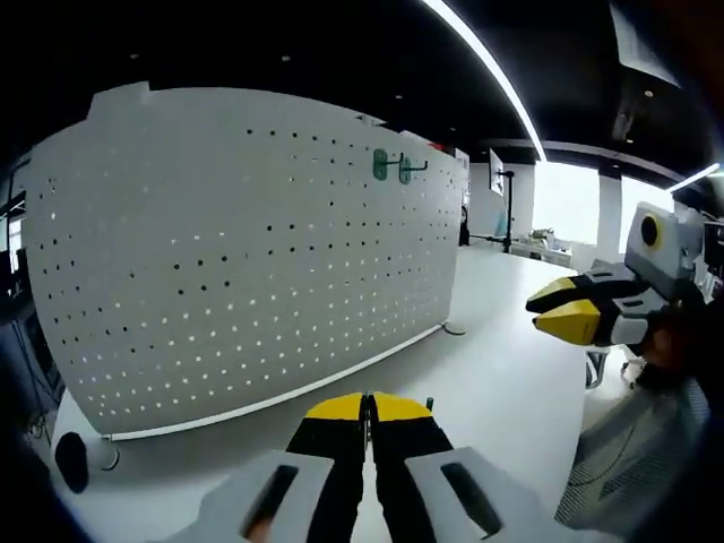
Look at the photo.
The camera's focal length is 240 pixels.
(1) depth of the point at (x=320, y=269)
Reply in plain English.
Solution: The camera sees the point at (x=320, y=269) at a depth of 28.7 cm.
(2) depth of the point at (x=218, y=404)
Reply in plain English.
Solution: The camera sees the point at (x=218, y=404) at a depth of 23.1 cm.
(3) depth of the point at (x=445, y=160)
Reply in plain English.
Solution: The camera sees the point at (x=445, y=160) at a depth of 39.6 cm.
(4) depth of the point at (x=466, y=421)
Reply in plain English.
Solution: The camera sees the point at (x=466, y=421) at a depth of 25.9 cm.
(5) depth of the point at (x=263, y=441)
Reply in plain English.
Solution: The camera sees the point at (x=263, y=441) at a depth of 21.7 cm.
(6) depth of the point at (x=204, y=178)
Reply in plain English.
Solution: The camera sees the point at (x=204, y=178) at a depth of 17.4 cm.
